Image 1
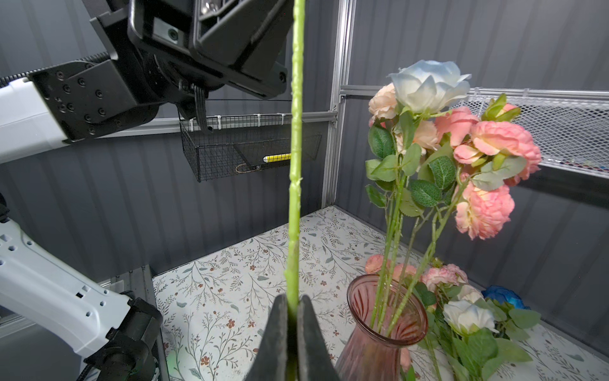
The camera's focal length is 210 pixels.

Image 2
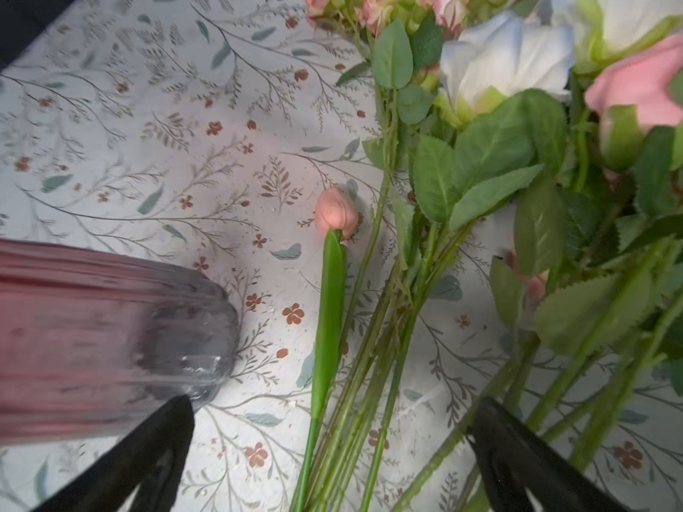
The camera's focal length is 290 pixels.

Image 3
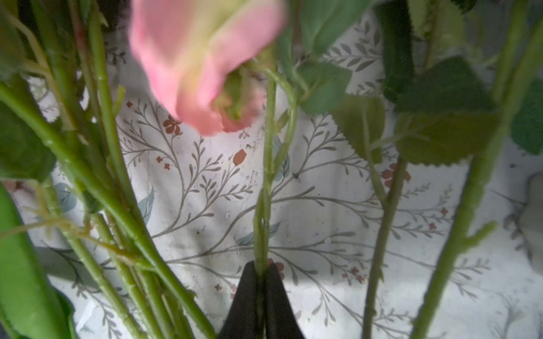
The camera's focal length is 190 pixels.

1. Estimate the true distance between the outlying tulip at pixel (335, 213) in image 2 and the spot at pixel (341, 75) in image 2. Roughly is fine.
About 0.16 m.
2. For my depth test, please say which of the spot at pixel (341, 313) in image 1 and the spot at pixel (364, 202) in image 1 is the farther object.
The spot at pixel (364, 202) in image 1.
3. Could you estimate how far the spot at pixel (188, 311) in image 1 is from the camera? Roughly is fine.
About 0.50 m.
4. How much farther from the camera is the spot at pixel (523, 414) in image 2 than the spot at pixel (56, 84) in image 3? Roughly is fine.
0.13 m.
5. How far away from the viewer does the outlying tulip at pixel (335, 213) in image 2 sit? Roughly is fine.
About 0.22 m.
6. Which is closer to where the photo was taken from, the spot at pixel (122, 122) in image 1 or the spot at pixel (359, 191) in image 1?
The spot at pixel (122, 122) in image 1.
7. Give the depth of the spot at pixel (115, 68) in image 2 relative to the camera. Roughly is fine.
About 0.32 m.
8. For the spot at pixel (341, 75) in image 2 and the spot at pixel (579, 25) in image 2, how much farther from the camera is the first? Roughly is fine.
About 0.13 m.
